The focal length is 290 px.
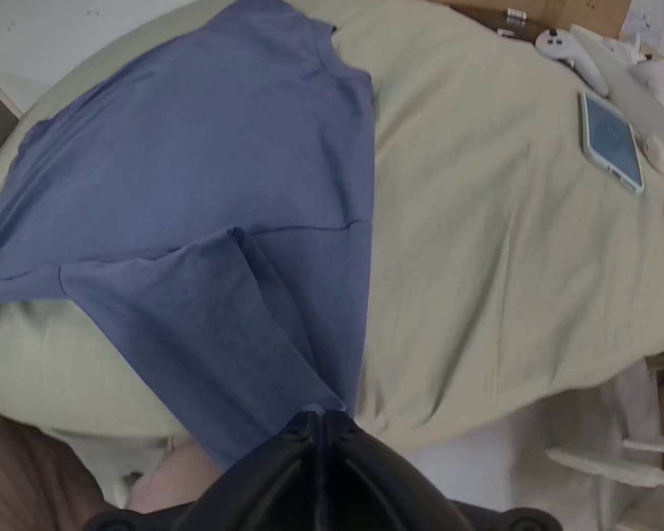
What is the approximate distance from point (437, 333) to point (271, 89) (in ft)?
0.727

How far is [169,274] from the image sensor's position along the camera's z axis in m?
0.150

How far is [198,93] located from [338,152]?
14.6 centimetres

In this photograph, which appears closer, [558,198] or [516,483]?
[558,198]

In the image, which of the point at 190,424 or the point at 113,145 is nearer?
the point at 190,424

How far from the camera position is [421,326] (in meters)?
0.145

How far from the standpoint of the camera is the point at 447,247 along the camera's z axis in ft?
0.527

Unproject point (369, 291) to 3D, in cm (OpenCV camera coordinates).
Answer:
(2.0, 1.4, 15.5)

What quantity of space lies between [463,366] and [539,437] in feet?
1.970

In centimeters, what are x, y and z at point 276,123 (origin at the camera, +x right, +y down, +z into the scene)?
(-4.0, -10.7, 20.0)

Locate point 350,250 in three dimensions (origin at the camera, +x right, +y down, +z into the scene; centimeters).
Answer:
(1.0, -0.9, 16.3)

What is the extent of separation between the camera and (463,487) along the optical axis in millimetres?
436

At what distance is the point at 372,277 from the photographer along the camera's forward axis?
0.158 m

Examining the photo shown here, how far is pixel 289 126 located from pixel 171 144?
0.306 feet

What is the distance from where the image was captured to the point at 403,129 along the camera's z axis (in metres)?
0.204

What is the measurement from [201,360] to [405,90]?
26.4cm

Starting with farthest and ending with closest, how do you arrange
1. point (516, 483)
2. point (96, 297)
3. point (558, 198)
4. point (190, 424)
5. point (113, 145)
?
point (516, 483) > point (113, 145) > point (558, 198) > point (96, 297) > point (190, 424)

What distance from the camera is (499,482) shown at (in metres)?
0.432

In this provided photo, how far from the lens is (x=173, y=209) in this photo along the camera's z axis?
17.5 centimetres

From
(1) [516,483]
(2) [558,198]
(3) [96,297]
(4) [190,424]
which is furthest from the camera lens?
(1) [516,483]

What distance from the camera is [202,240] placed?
0.527 ft

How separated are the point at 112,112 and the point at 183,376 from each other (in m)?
0.271

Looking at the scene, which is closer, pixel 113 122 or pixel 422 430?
pixel 422 430
